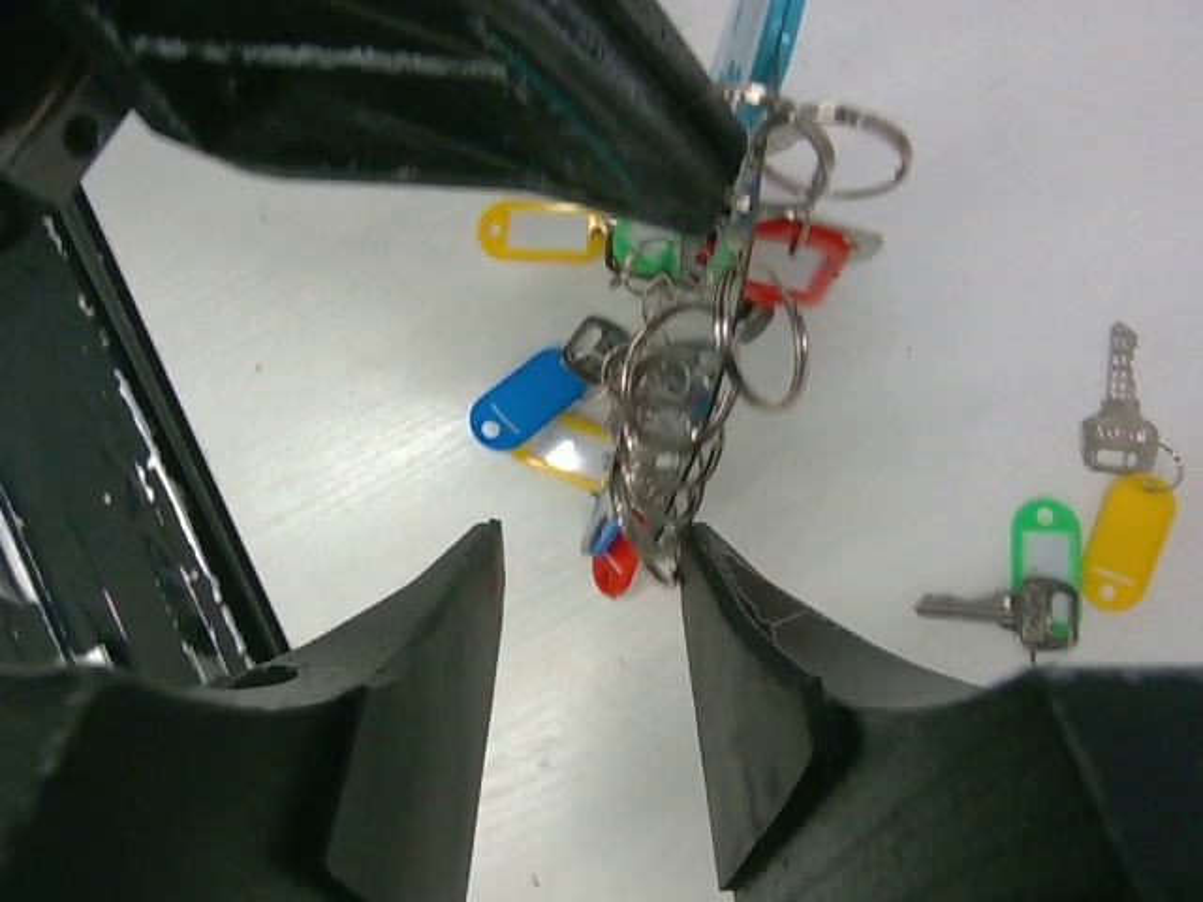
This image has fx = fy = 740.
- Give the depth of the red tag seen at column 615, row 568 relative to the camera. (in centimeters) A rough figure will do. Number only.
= 25
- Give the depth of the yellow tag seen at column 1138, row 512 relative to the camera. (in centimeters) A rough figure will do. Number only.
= 25
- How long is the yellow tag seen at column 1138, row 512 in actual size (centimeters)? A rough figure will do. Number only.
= 5
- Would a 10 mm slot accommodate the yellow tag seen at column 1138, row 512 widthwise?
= no
